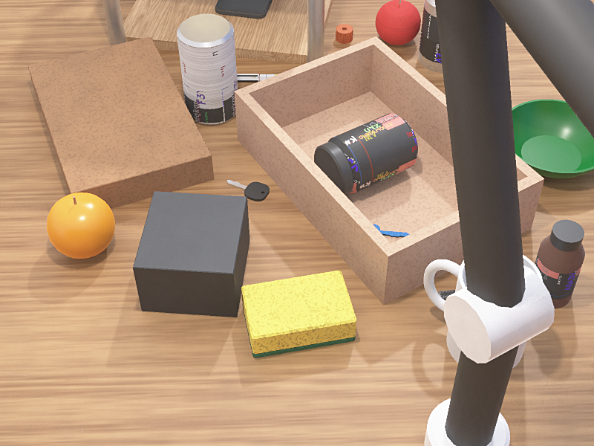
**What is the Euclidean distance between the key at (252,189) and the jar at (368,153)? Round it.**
Just about 14 cm.

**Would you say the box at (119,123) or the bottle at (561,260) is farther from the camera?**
The farther one is the box.

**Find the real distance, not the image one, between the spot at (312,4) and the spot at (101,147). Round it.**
Around 32 cm, point to point.

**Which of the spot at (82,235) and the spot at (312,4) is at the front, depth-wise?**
The spot at (82,235) is closest.

